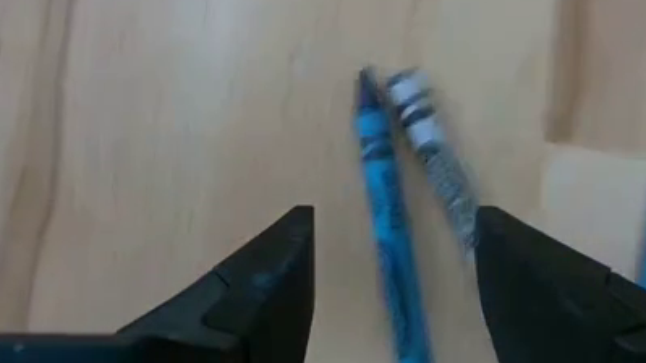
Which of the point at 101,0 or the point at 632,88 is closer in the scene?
the point at 101,0

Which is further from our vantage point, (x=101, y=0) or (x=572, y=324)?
(x=101, y=0)

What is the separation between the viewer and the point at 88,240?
12.0 cm

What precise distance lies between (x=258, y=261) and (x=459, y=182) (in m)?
0.072

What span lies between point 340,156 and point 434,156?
0.024 metres

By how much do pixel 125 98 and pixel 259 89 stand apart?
0.031m

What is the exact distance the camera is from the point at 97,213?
0.395 ft

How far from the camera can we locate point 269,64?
12.8 cm

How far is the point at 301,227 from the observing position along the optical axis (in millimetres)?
93

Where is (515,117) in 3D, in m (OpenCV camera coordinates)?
(0.054, -0.018, 0.142)

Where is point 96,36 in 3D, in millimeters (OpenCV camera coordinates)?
(-51, -33, 120)

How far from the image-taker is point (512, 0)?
0.142 meters

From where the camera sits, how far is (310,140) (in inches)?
5.12

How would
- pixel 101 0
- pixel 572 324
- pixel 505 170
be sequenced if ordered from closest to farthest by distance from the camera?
pixel 572 324
pixel 101 0
pixel 505 170

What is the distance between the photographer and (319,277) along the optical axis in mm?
131

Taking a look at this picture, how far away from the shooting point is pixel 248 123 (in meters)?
0.127

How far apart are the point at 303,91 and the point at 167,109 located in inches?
1.28

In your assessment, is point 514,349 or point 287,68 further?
point 287,68

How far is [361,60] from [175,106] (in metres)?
0.047

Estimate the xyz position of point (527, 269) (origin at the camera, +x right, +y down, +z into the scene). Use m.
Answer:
(0.031, 0.013, 0.079)

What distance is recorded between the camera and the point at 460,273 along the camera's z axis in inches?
5.46

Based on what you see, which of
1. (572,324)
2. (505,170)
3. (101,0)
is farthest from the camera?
(505,170)

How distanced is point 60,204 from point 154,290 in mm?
28
